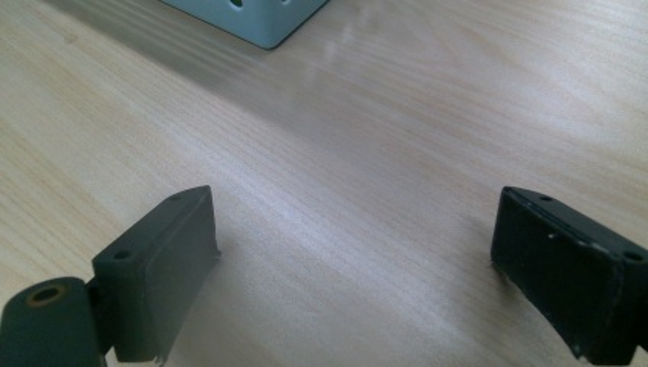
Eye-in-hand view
camera proximity the wooden table at (367, 153) vs the point at (508, 317):
the point at (508, 317)
viewer distance to the point at (63, 35):
15 centimetres
sensor-to-point at (54, 40) distance:
15 centimetres
the point at (509, 320) camera distance:
9 centimetres
d(the wooden table at (367, 153), the point at (54, 40)):
15 centimetres
